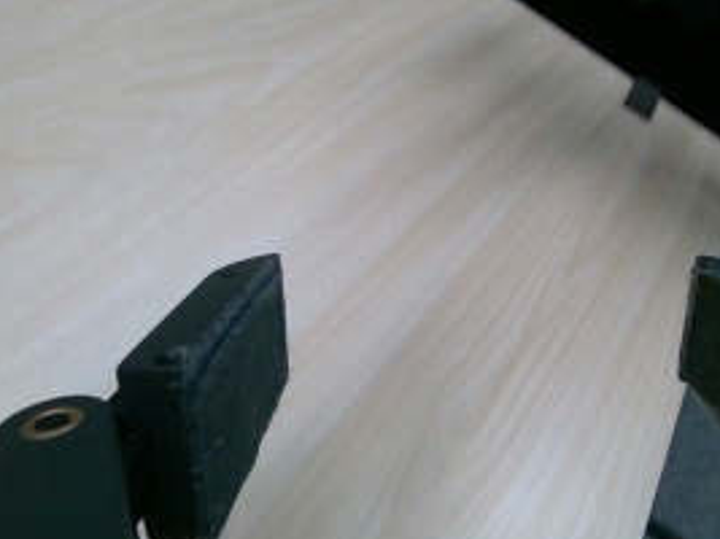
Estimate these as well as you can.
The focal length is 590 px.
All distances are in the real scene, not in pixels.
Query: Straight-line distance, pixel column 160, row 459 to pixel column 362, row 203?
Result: Approximately 18.2 centimeters
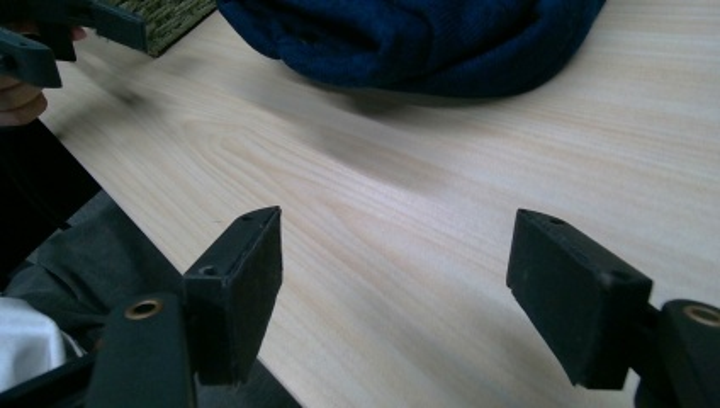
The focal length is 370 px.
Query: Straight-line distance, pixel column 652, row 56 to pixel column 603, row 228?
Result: Approximately 8.8 centimeters
